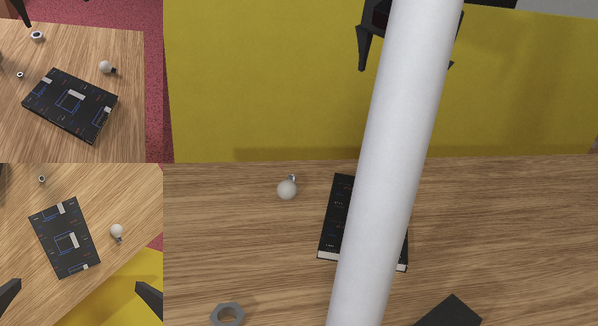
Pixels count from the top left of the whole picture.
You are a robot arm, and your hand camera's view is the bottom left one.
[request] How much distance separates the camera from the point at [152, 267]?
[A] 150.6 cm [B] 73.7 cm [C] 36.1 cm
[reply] B
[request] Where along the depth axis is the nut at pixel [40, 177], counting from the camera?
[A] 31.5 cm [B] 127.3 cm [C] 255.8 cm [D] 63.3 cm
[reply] A
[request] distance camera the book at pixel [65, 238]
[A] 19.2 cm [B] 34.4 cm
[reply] B
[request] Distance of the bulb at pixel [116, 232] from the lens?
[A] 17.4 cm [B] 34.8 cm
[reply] B
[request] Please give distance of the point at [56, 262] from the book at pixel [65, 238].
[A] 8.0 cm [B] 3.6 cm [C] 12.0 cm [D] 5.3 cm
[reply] A
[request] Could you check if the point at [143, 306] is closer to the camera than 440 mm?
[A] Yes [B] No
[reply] B
